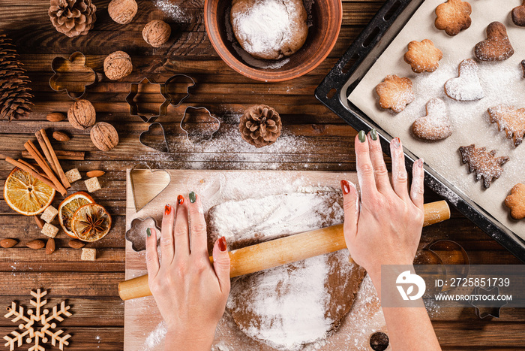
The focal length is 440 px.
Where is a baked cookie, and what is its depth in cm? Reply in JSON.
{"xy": [483, 163], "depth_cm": 56.0}
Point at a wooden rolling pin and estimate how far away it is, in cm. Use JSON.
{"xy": [283, 250], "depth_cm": 53.6}
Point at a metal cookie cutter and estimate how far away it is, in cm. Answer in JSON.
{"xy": [72, 75], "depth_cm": 60.5}
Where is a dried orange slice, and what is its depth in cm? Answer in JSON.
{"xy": [27, 193], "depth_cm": 60.2}
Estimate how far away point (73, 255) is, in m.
0.609
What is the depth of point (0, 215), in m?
0.613
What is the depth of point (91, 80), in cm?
60.2
